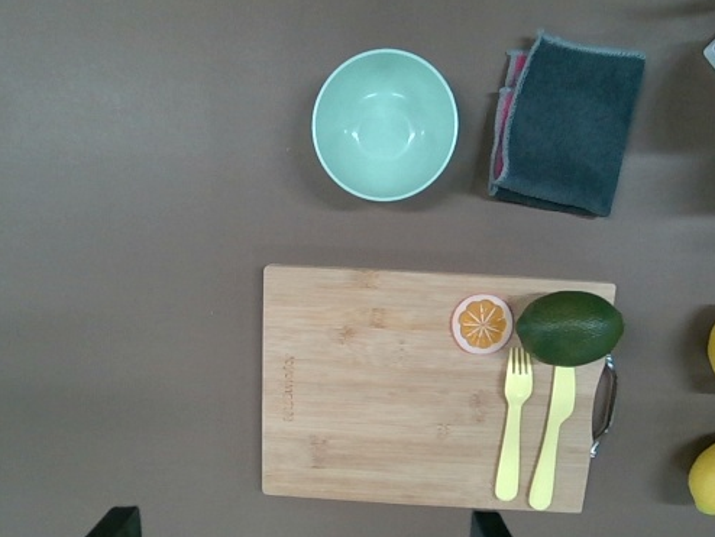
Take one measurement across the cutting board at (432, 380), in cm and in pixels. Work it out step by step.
Actual size ≈ 23.7 cm
Edges: (426, 504), (439, 274)
Apparent size = √((439 - 426)² + (504 - 274)²) = 230 px
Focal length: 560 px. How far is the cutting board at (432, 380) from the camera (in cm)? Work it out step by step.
Distance = focal length · actual size / apparent size = 560 · 23.7 / 230 = 57.7 cm
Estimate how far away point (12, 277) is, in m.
0.557
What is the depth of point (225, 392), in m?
0.570
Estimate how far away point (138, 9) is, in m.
0.498
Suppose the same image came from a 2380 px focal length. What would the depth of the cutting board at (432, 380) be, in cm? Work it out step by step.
Distance = focal length · actual size / apparent size = 2380 · 23.7 / 230 = 245.2 cm
